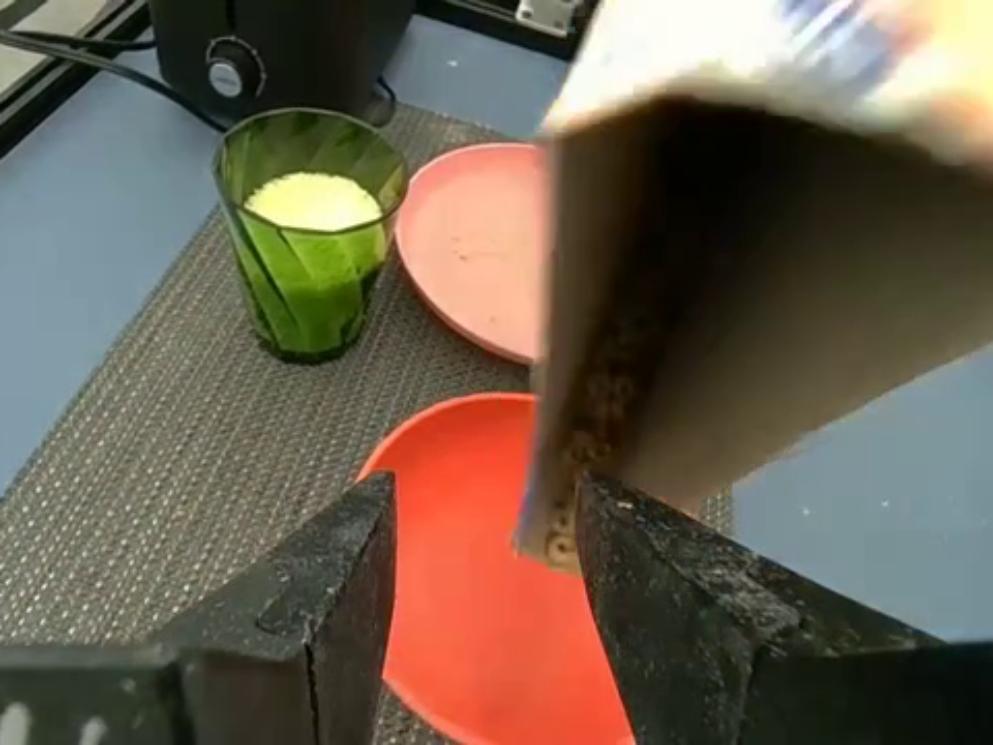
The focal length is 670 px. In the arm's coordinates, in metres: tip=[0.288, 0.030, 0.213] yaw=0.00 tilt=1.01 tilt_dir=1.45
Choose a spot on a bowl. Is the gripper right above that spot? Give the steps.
Bowl: pixel (476, 539)
Going straight down, the gripper lands at: (370, 734)
Gap right in the image ≈ 0.044 m
Gap up in the image ≈ 0.083 m
Image right, in the arm's axes = (cos(yaw), sin(yaw)) = (cos(0.00), sin(0.00)) = (1.000, 0.000)
Image up, in the arm's axes = (-sin(yaw), cos(yaw)) = (0.000, 1.000)
Move = gap right × image right + gap up × image up = 0.044 × (1.000, 0.000) + 0.083 × (0.000, 1.000) = (0.044, 0.083) m
Target = tip + move = (0.288, 0.030) + (0.044, 0.083) = (0.332, 0.113) m
Distance to move = √(0.044² + 0.083²) = 0.094 m
Lined up (within 0.02 m)? 0.094 ≥ 0.02, so no
